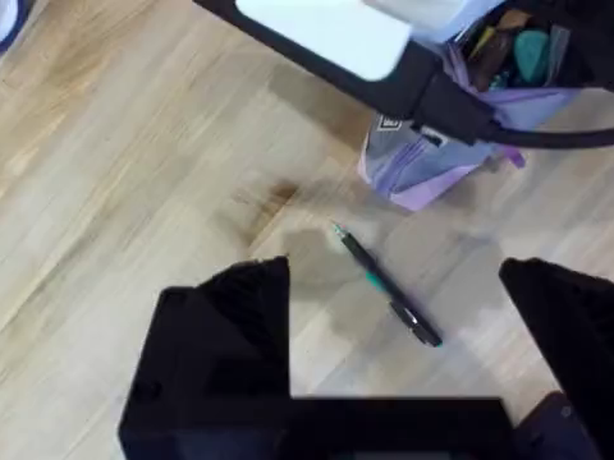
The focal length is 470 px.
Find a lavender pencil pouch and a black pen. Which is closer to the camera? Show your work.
Lavender pencil pouch: pixel (412, 166), depth ≈ 35.5 cm
Black pen: pixel (406, 312), depth ≈ 41.7 cm
Depths: 35.5 < 41.7
Closer to the camera: lavender pencil pouch
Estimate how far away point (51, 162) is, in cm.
47.4
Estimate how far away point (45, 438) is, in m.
0.479
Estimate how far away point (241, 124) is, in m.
0.446
